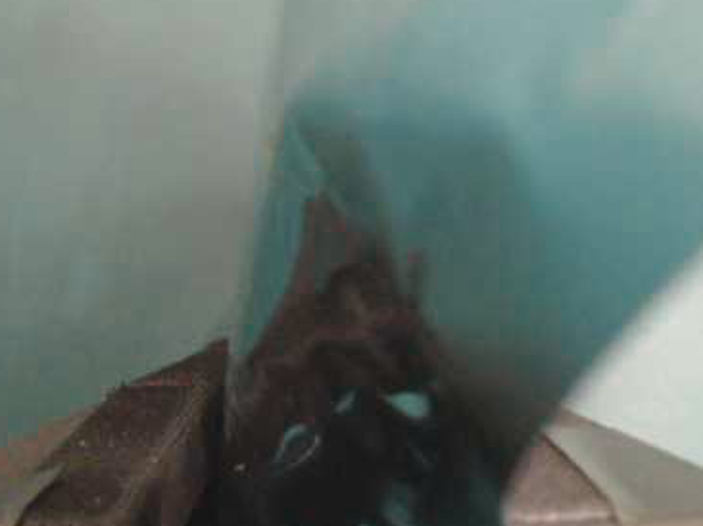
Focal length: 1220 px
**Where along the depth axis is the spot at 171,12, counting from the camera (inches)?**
About 7.2 in.

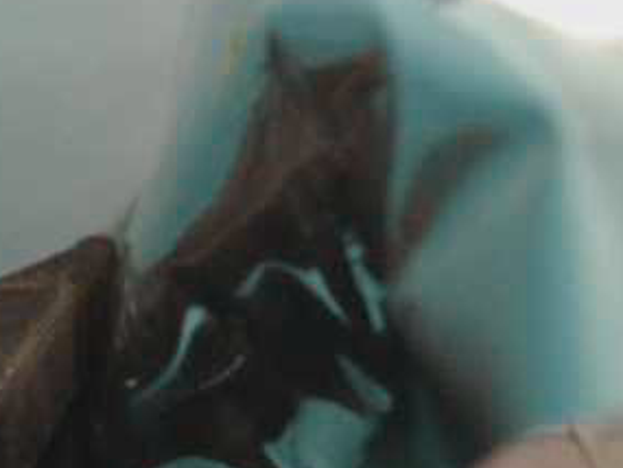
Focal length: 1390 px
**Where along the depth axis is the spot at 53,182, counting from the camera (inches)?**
About 6.4 in.

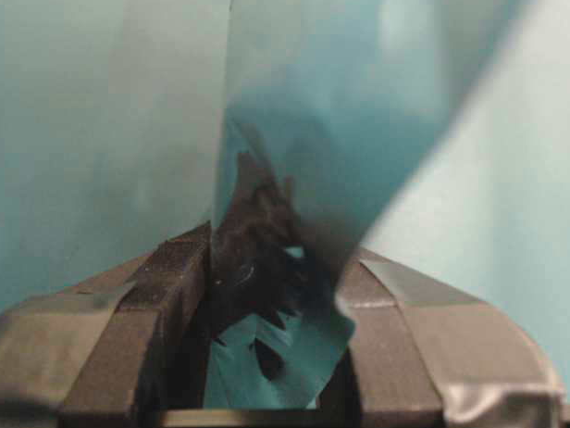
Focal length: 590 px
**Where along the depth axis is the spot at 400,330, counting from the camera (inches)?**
About 3.1 in.

